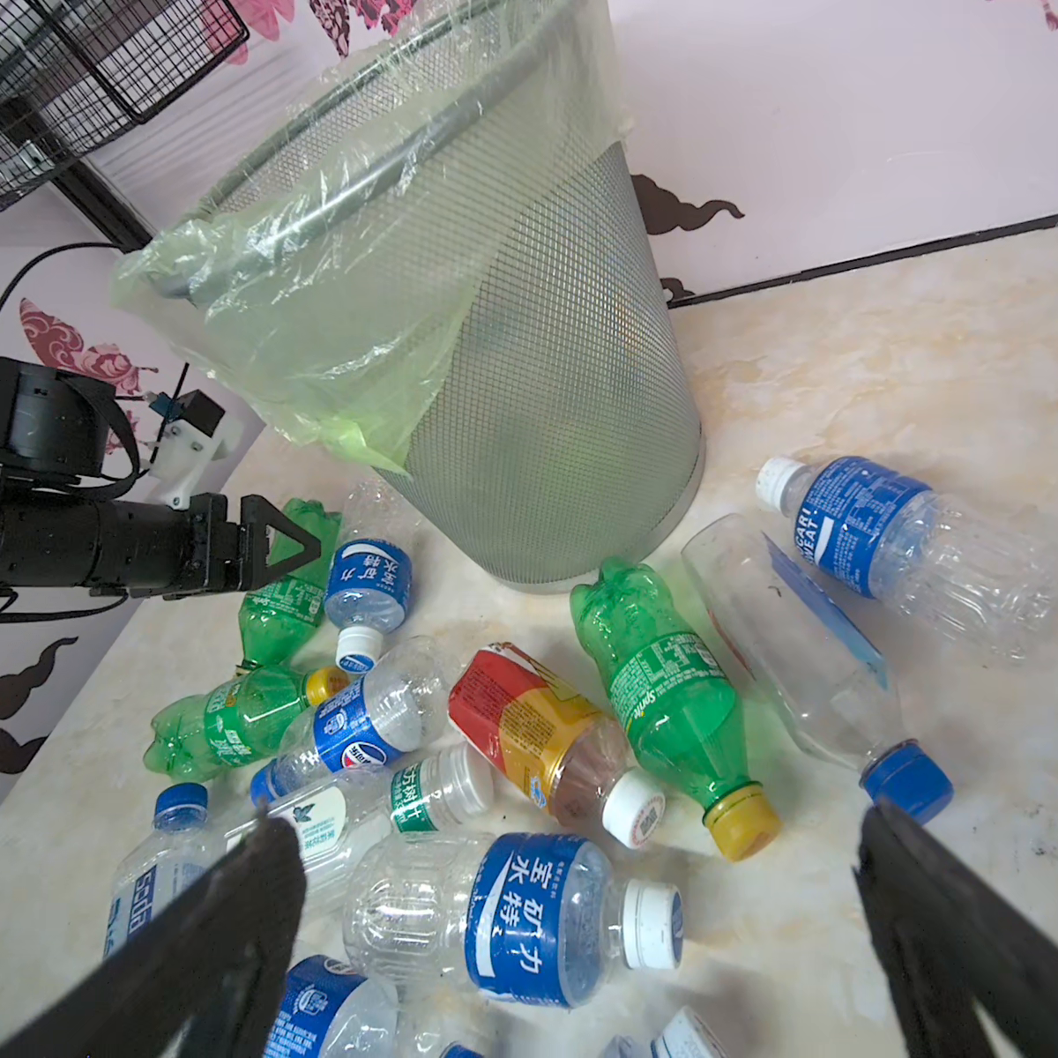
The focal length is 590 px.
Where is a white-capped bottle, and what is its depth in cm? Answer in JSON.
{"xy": [517, 909], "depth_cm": 25.9}
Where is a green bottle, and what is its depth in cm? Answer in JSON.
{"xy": [670, 692], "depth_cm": 29.2}
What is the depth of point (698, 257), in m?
0.587
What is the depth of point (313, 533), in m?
0.510
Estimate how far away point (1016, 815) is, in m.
0.256
